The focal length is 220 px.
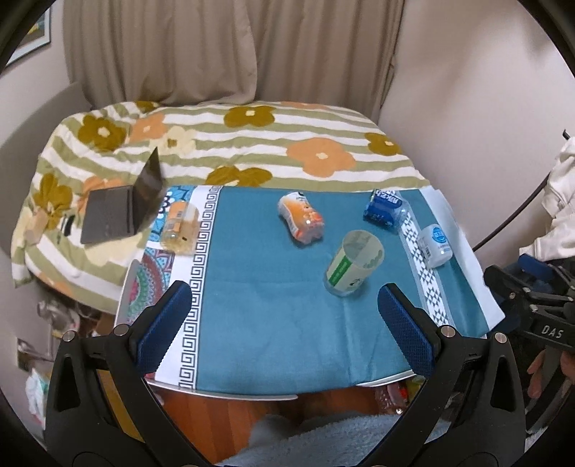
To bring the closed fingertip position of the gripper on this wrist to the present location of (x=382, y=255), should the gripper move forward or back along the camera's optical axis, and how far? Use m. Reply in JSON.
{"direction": "forward", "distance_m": 0.153}

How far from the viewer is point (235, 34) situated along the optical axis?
847mm

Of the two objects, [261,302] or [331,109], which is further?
[331,109]

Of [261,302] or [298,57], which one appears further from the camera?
[298,57]

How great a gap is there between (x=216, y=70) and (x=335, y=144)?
84.6 cm

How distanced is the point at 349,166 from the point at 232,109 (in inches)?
27.85

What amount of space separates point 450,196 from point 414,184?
272 mm

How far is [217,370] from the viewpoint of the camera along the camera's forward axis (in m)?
0.252

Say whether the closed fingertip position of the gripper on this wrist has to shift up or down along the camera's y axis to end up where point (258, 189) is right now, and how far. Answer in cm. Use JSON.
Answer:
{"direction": "up", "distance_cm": 10.4}

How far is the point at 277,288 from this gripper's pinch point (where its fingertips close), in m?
0.232

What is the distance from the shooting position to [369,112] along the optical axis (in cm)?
139.3

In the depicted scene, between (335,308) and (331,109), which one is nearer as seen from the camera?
(335,308)

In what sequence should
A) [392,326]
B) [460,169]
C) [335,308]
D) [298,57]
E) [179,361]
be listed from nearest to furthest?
[392,326], [179,361], [335,308], [460,169], [298,57]

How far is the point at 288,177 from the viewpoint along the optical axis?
2.656 ft

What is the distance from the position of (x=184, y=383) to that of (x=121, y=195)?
0.755m

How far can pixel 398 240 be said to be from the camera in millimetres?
435

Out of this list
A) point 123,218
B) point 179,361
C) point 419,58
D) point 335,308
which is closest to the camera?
point 179,361

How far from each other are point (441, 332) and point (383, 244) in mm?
389

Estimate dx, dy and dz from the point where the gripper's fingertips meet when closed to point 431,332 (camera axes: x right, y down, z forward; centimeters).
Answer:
(5.6, 0.8, -6.7)

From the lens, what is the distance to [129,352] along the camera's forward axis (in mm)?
52

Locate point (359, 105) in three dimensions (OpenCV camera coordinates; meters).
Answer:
(0.544, -0.847, 1.417)

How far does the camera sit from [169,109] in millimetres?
1037

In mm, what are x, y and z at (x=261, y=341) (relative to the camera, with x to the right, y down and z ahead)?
(-36, 178, 290)

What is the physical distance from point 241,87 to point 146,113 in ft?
2.048

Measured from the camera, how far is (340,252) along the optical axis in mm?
296

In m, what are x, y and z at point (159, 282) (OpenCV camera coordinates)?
(-0.217, 0.106, 0.326)

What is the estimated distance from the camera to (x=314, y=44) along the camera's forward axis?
1043mm
